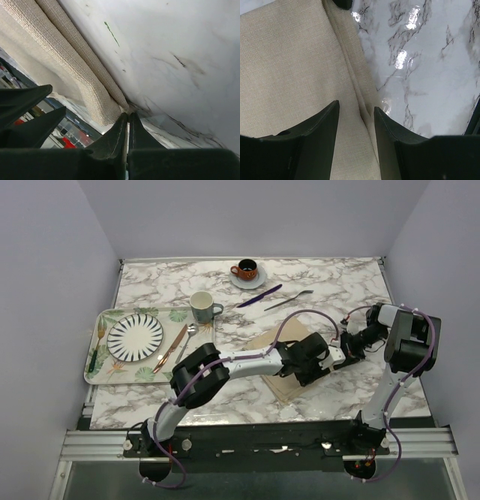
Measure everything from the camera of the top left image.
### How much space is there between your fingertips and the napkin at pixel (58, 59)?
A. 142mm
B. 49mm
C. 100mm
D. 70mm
D. 70mm

